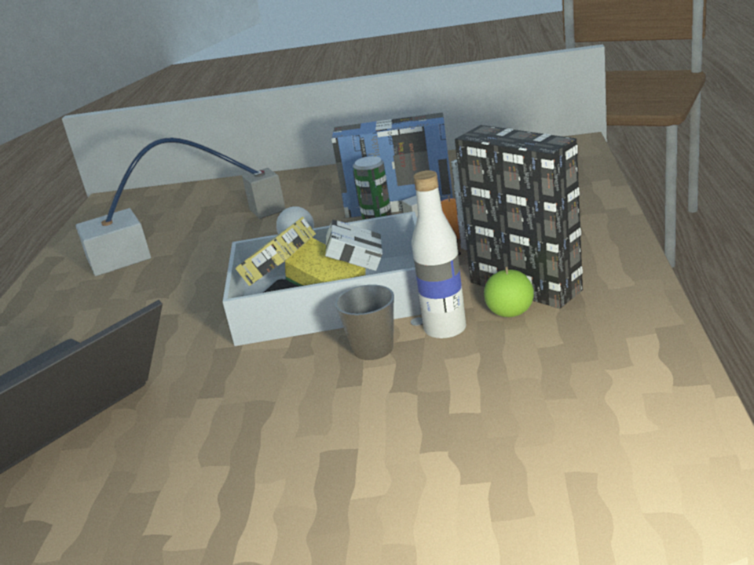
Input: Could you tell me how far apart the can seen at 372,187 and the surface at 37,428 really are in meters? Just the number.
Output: 0.67
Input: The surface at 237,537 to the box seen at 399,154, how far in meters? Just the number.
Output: 0.82
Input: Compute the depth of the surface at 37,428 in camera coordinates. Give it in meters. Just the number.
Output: 1.06
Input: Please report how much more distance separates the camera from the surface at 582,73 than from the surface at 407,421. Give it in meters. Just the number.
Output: 0.70
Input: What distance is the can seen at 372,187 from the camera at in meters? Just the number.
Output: 1.47
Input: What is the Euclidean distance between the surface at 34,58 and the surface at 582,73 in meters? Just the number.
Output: 3.98
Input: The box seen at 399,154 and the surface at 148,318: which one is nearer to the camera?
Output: surface at 148,318
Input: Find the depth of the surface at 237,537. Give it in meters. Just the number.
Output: 0.92
